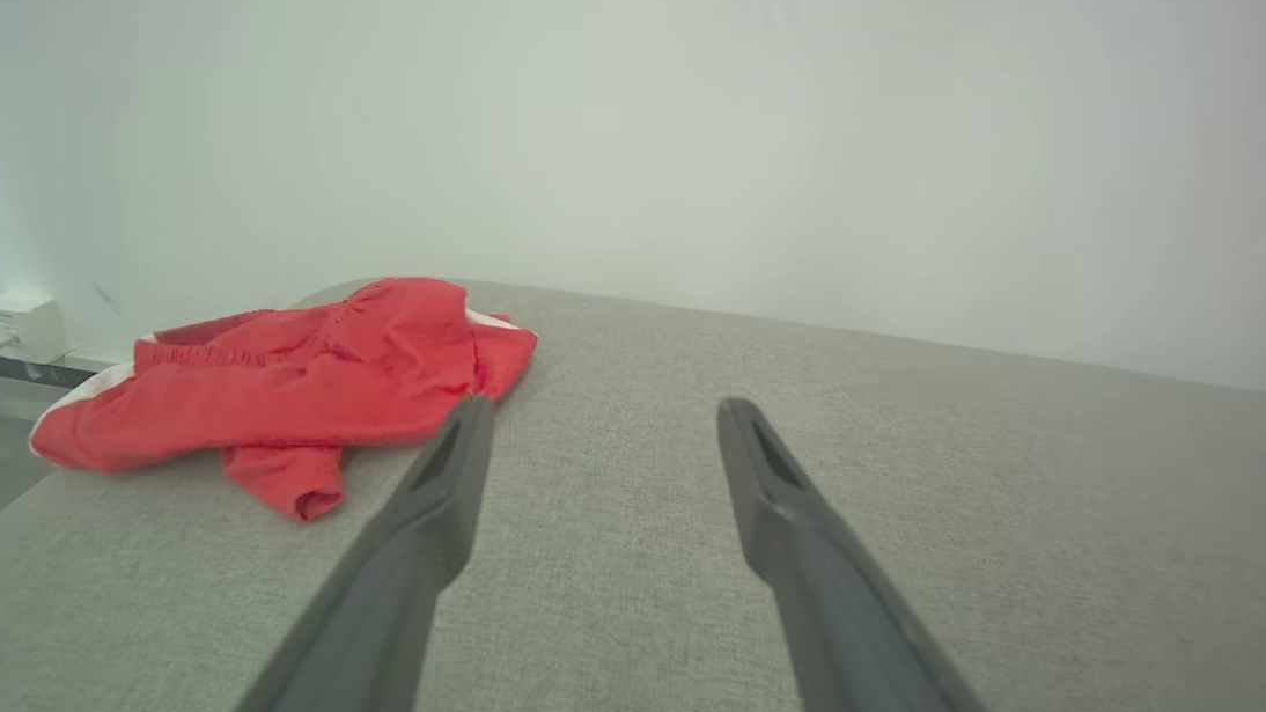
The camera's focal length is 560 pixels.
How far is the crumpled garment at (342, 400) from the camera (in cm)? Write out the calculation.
Physical size ≈ 25.4 cm
Edge pixels: (62, 466), (532, 356)
Size in the image = √((532 − 62)² + (466 − 356)²) = 483 px
Distance from the camera = focal length × physical size / size in the image = 560 × 25.4 / 483 = 29.4 cm
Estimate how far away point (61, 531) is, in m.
0.24
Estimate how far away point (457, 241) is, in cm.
66.7
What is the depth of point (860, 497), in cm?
27.4
